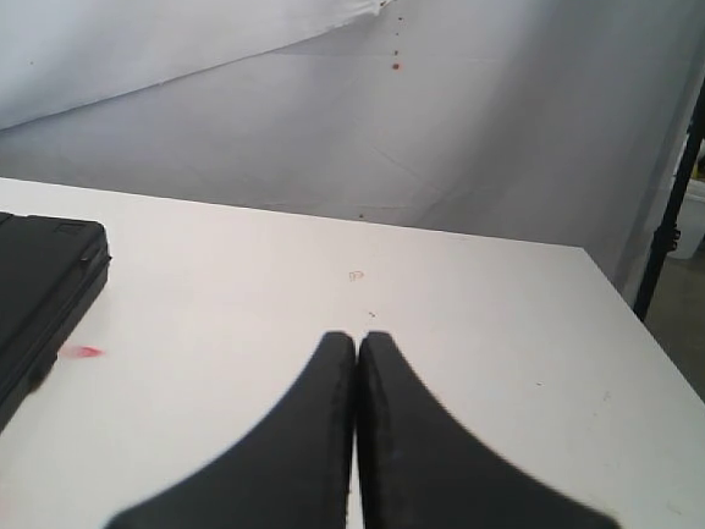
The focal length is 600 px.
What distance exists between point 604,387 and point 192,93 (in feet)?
2.347

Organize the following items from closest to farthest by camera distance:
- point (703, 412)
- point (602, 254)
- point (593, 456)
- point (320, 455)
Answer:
point (320, 455) < point (593, 456) < point (703, 412) < point (602, 254)

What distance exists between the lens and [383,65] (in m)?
0.910

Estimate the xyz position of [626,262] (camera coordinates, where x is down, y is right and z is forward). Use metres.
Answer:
(-0.005, 0.493, 1.096)

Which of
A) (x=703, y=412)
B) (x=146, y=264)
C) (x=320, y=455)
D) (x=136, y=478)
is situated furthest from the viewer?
(x=146, y=264)

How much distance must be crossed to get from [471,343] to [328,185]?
1.749 ft

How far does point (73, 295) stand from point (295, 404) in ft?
1.191

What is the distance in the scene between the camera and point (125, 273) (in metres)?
0.541

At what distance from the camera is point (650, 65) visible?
36.17 inches

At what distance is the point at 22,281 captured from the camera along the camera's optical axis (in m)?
0.402

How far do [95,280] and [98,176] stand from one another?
0.588m

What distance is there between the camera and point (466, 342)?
20.44 inches

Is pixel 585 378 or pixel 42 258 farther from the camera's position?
pixel 585 378

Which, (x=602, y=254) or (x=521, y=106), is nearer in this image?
(x=521, y=106)

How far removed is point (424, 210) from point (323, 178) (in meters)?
0.180

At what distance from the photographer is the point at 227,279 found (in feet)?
1.824

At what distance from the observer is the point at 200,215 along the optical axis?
0.668 meters

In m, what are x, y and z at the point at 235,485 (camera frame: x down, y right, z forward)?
(0.023, -0.012, 0.064)

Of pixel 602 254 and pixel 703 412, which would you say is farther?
pixel 602 254

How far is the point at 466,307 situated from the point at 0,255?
0.389m

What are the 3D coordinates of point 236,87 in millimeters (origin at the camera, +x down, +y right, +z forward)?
(-272, -178, 916)

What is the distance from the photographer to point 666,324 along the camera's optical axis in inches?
80.88

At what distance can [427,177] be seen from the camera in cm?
99.1
